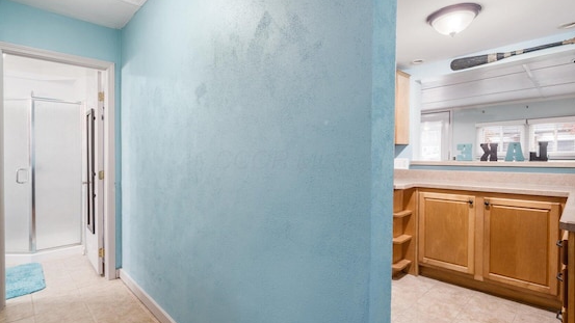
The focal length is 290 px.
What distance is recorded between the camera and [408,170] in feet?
11.6

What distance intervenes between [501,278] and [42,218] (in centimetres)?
499

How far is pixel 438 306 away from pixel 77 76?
4.91 metres

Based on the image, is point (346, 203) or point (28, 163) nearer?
point (346, 203)

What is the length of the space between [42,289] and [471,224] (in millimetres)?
3954

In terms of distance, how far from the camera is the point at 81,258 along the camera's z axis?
138 inches

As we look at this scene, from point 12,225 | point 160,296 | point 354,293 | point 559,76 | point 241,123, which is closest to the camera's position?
point 354,293

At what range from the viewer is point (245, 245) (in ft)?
4.47

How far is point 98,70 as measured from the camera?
283 centimetres

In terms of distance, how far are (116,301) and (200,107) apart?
6.35 ft

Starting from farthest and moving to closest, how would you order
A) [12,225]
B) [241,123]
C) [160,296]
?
[12,225]
[160,296]
[241,123]

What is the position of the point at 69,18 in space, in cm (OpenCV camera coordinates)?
(-203, -133, 259)

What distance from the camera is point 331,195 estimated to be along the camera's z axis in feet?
3.28

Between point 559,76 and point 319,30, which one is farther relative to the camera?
point 559,76

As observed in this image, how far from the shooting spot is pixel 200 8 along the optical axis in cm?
168

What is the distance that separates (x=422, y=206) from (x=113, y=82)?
10.9 ft

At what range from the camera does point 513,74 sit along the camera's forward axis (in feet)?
13.7

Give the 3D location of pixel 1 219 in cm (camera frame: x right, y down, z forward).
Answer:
(-232, 47, 226)

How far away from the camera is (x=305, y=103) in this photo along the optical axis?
1.08 meters

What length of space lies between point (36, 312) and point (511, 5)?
14.6 feet

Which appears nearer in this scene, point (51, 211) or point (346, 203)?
point (346, 203)

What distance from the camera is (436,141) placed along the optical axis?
7835 millimetres

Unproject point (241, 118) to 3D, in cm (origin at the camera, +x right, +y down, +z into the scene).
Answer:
(-22, -21, 138)
